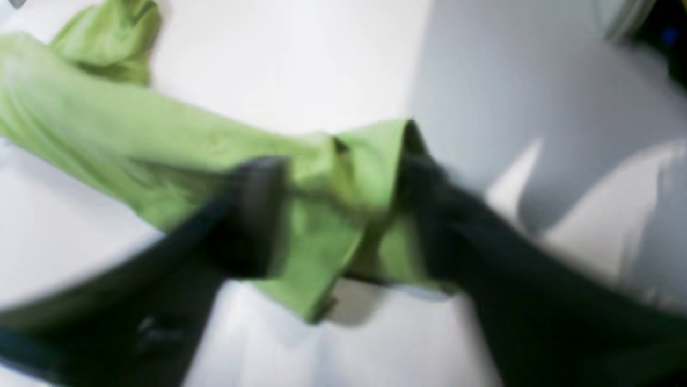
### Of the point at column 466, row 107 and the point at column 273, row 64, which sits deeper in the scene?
the point at column 273, row 64

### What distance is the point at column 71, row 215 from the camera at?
10.8 inches

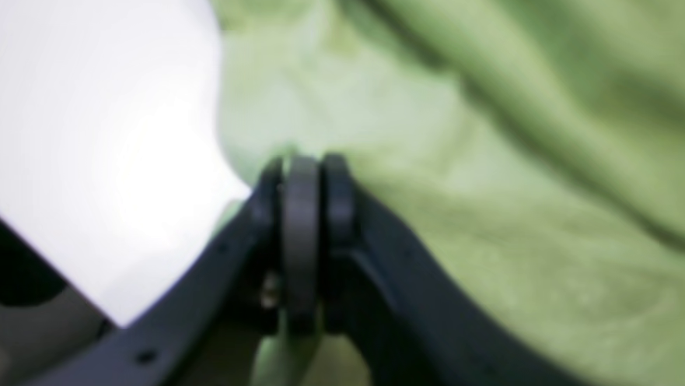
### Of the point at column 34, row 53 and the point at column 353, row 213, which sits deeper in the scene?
the point at column 34, row 53

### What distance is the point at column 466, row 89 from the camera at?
7.0 inches

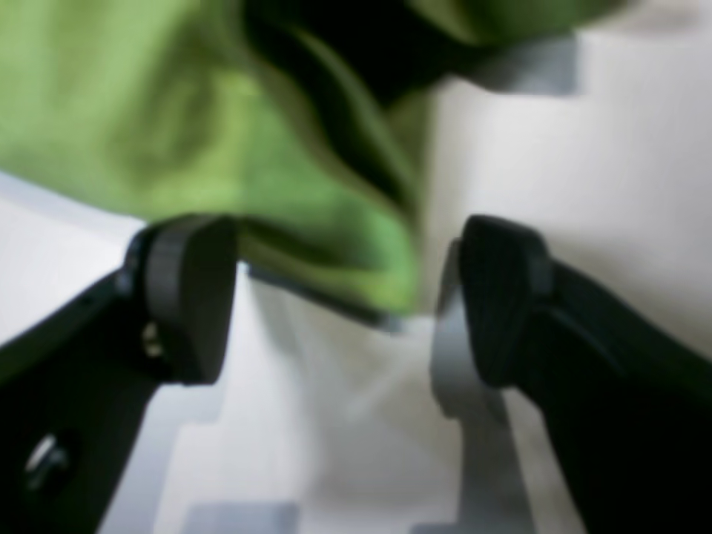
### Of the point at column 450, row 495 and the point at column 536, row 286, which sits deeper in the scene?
the point at column 450, row 495

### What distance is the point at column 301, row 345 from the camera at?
5.0 inches

